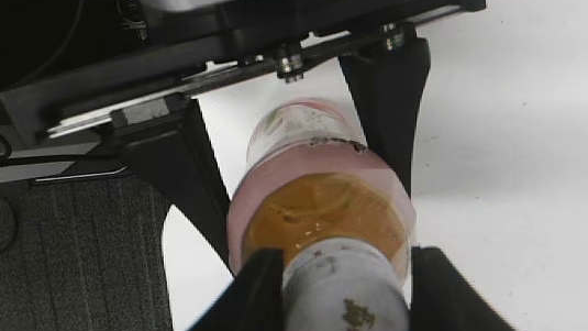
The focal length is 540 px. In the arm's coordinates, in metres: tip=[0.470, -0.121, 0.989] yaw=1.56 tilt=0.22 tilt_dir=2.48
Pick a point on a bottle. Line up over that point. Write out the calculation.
Bottle: at (319, 197)
Spot straight below the gripper: (349, 289)
Gap right in the image ≈ -0.003 m
Gap up in the image ≈ 0.011 m
Image right, in the arm's axes = (cos(yaw), sin(yaw)) = (cos(1.56), sin(1.56)) = (0.011, 1.000)
Image up, in the arm's axes = (-sin(yaw), cos(yaw)) = (-1.000, 0.011)
Move = gap right · image right + gap up · image up = -0.003 · (0.011, 1.000) + 0.011 · (-1.000, 0.011) = (-0.011, -0.003) m
New position = tip + move = (0.470, -0.121) + (-0.011, -0.003) = (0.459, -0.124) m
Length of the move = √((-0.011)² + (-0.003)²) = 0.011 m
Lined up before the move (within 0.02 m)? 0.011 < 0.02, so yes
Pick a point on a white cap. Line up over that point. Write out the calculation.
White cap: at (344, 329)
Spot straight below the gripper: (349, 289)
Gap right in the image ≈ -0.002 m
Gap up in the image ≈ -0.006 m
Image right, in the arm's axes = (cos(yaw), sin(yaw)) = (cos(1.56), sin(1.56)) = (0.011, 1.000)
Image up, in the arm's axes = (-sin(yaw), cos(yaw)) = (-1.000, 0.011)
Move = gap right · image right + gap up · image up = -0.002 · (0.011, 1.000) + (-0.006) · (-1.000, 0.011) = (0.006, -0.002) m
New position = tip + move = (0.470, -0.121) + (0.006, -0.002) = (0.476, -0.123) m
Length of the move = √(0.006² + (-0.002)²) = 0.006 m
Lined up before the move (within 0.02 m)? 0.006 < 0.02, so yes
